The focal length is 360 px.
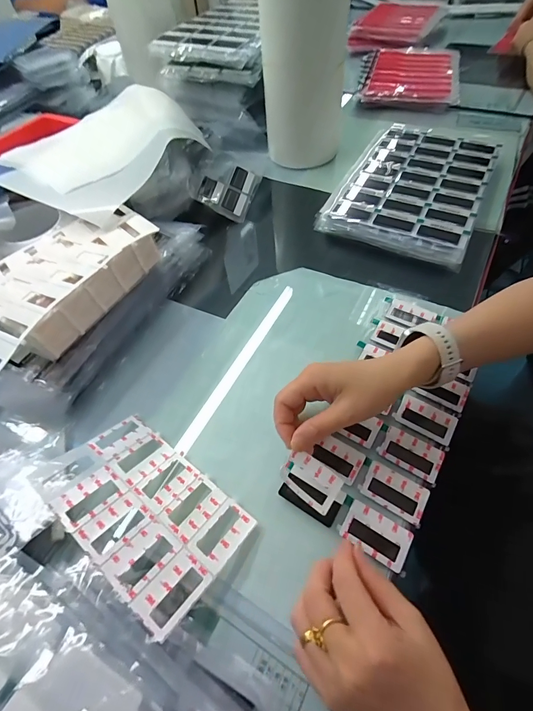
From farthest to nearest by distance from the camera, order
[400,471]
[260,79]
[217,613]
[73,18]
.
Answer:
[73,18], [260,79], [400,471], [217,613]

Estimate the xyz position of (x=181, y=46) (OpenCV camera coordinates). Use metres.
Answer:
(-0.144, -0.524, 0.590)

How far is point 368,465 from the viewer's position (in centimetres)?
34.0

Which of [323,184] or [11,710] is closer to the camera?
[11,710]

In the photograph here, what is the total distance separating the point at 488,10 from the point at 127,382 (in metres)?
1.731

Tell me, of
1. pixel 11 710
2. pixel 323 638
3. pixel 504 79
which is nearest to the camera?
pixel 11 710

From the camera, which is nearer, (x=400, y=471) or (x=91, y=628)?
(x=91, y=628)

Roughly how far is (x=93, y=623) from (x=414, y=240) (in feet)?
1.720

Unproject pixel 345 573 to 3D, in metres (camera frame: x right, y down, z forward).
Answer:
(0.057, 0.155, 0.258)

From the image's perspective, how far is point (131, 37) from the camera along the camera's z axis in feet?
2.339

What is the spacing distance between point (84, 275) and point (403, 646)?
15.65 inches

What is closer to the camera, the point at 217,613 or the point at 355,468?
the point at 217,613

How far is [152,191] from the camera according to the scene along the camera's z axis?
0.499 metres

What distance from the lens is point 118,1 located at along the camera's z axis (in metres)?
0.672

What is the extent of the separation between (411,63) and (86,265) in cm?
94.1

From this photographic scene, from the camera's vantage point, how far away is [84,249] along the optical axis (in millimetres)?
389

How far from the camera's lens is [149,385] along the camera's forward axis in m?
0.457

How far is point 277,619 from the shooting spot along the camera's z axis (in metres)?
0.289

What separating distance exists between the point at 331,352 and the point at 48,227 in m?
0.386

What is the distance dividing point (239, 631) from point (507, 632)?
29.5 cm

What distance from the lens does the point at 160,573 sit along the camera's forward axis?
28.2 centimetres

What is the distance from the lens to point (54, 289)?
0.349 m

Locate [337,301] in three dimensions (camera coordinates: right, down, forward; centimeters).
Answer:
(9.4, -7.2, 46.8)
